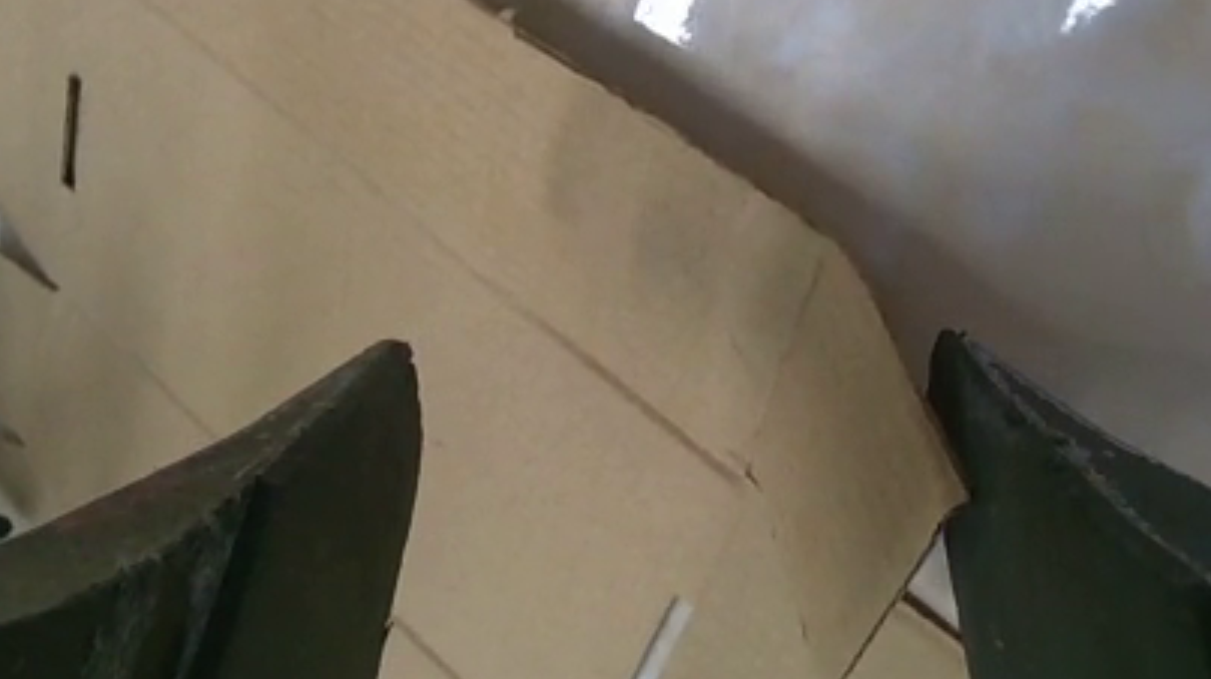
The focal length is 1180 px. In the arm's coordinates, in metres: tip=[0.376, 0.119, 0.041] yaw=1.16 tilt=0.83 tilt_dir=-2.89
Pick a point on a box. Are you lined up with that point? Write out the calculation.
Box: at (256, 145)
Spot straight below the gripper: (768, 316)
Offset right in the picture ≈ -0.115 m
Offset up in the picture ≈ 0.011 m
Picture right, in the arm's axes = (cos(yaw), sin(yaw)) = (cos(1.16), sin(1.16)) = (0.399, 0.917)
Picture up, in the arm's axes = (-sin(yaw), cos(yaw)) = (-0.917, 0.399)
Move = offset right × picture right + offset up × picture up = -0.115 × (0.399, 0.917) + 0.011 × (-0.917, 0.399) = (-0.056, -0.101) m
Goal = tip + move = (0.376, 0.119) + (-0.056, -0.101) = (0.320, 0.018) m
Distance to move = √((-0.056)² + (-0.101)²) = 0.115 m
Lined up (within 0.02 m)? 0.115 ≥ 0.02, so no
